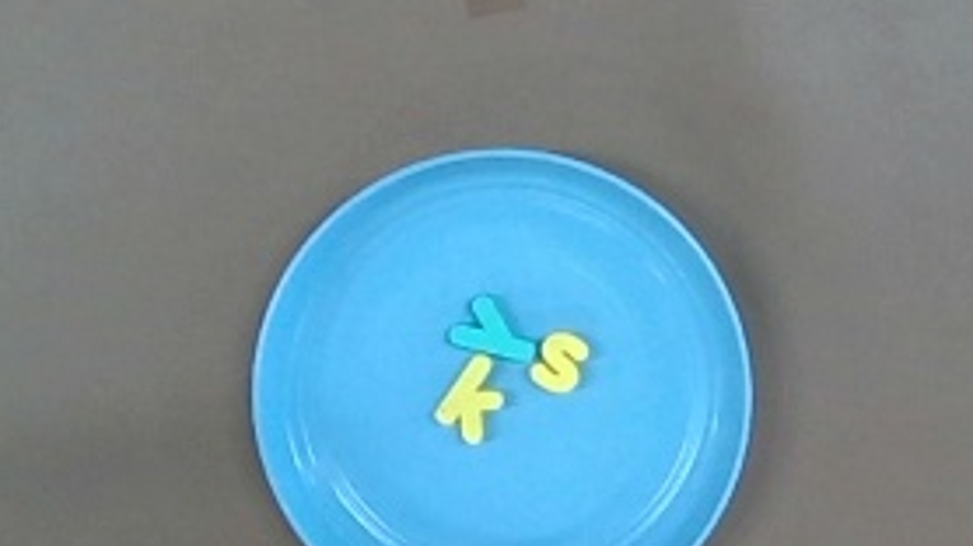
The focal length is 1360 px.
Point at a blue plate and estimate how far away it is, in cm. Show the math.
Position in the image: (523, 519)
Edge pixels: (253, 395), (750, 395)
Span in the image = 750 − 253 = 497 px
True span ≈ 19.8 cm
Depth = focal length × true span / span in the image = 1360 × 19.8 / 497 = 54.2 cm
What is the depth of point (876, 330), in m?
0.558
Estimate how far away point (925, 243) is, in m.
0.554
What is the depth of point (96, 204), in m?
0.556
